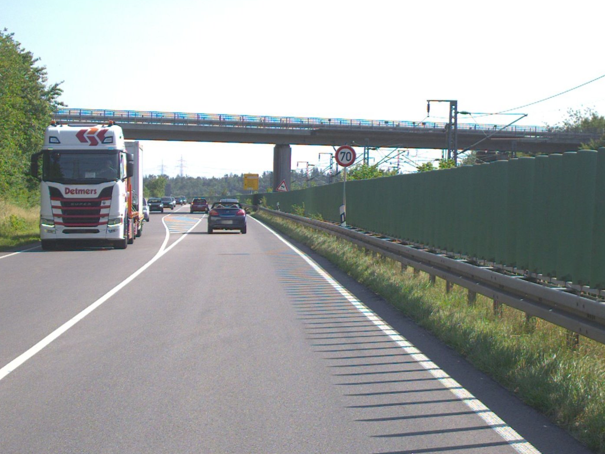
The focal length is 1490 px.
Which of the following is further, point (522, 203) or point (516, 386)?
point (522, 203)

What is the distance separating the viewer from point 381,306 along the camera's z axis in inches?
812

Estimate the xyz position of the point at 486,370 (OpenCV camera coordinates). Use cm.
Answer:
(164, 127, 1335)

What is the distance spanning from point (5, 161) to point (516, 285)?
55.2 meters

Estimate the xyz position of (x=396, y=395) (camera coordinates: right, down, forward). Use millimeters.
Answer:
(723, 1293, 11566)

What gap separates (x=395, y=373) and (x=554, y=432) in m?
3.25

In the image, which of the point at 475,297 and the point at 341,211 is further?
the point at 341,211

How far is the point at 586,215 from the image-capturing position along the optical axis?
44.2ft

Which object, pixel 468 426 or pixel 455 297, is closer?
pixel 468 426

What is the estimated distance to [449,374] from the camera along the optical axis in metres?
13.0

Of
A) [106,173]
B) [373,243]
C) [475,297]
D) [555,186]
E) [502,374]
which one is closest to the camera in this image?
[502,374]

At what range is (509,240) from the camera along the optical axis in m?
17.3

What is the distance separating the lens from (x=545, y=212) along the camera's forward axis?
1535 centimetres

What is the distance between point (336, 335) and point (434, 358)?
2476mm

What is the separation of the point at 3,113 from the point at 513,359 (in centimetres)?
5723

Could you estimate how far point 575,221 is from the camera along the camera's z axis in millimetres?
13914

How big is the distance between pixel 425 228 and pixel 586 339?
490 inches

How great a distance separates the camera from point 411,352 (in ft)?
48.5

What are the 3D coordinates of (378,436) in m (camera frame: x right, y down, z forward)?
(0.48, 1.33, 9.53)

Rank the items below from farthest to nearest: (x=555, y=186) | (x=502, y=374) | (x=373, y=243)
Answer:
(x=373, y=243)
(x=555, y=186)
(x=502, y=374)

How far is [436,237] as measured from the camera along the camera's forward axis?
24362 millimetres

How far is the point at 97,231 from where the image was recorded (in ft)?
144

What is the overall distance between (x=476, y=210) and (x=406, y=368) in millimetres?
6928
